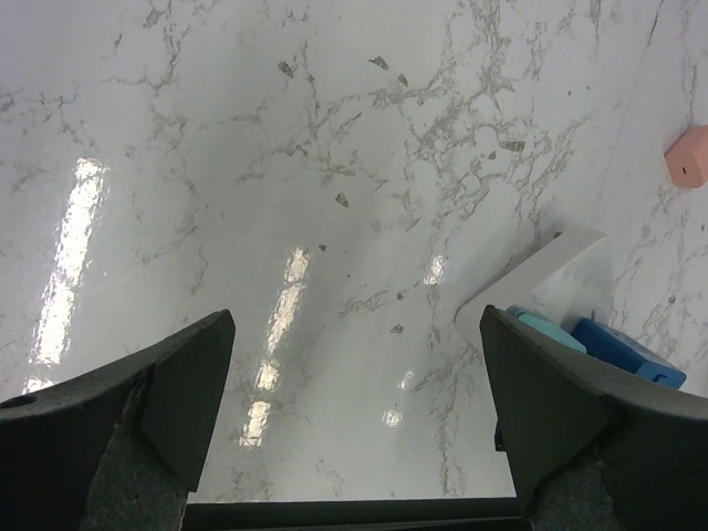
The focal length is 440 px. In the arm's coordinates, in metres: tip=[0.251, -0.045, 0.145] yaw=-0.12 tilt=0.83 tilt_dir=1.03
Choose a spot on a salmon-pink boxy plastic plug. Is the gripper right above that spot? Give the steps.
Salmon-pink boxy plastic plug: at (687, 157)
Going straight down, the gripper lands at: (269, 269)
Error right in the picture ≈ 0.385 m
Error up in the picture ≈ 0.083 m
Picture right, in the arm's axes = (cos(yaw), sin(yaw)) = (cos(-0.12), sin(-0.12)) = (0.993, -0.120)
Picture up, in the arm's axes = (-sin(yaw), cos(yaw)) = (0.120, 0.993)
Move = error right × picture right + error up × picture up = 0.385 × (0.993, -0.120) + 0.083 × (0.120, 0.993) = (0.392, 0.036) m
Target = tip + move = (0.251, -0.045) + (0.392, 0.036) = (0.643, -0.009) m
Length of the move = √(0.392² + 0.036²) = 0.394 m
Lined up (within 0.02 m)? 0.394 ≥ 0.02, so no
